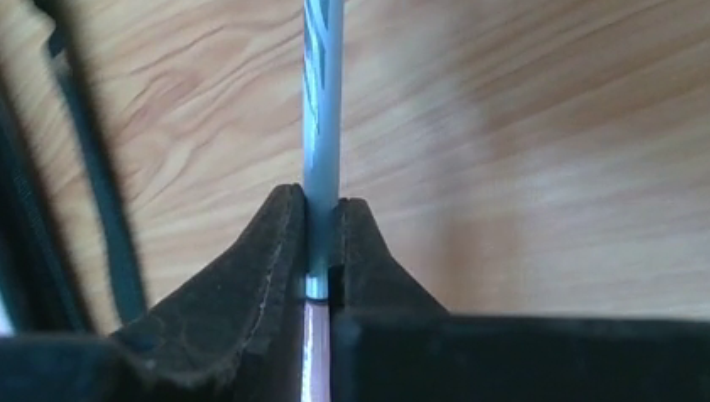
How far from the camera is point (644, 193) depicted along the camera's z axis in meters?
0.145

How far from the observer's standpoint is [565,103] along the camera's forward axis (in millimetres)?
145

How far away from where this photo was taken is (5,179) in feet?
0.881

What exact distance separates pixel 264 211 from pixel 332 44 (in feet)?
0.104

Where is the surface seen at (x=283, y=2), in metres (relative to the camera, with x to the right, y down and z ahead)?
(-0.017, -0.048, 0.171)

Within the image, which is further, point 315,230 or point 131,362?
point 315,230

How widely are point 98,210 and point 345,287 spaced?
7.40 inches

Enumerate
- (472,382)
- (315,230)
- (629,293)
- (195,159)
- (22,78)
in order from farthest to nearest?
(22,78), (195,159), (629,293), (315,230), (472,382)

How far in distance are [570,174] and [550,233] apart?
0.016 metres

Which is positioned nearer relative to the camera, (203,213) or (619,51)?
(619,51)

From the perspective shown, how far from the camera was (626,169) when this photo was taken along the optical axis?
145 mm

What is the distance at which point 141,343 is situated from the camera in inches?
2.94

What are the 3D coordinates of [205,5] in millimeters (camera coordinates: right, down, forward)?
(-39, -51, 186)

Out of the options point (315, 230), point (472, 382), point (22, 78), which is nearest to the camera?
point (472, 382)

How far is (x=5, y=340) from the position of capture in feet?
0.113

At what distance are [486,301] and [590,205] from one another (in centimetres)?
4.2

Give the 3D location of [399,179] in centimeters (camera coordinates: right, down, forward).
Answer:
(1.1, -0.6, 17.9)

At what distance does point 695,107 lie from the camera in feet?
0.429

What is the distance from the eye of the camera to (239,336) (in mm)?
77

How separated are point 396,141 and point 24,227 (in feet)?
0.572

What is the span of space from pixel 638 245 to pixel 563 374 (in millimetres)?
128

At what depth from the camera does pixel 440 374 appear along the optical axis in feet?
0.110

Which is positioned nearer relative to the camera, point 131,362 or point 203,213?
point 131,362
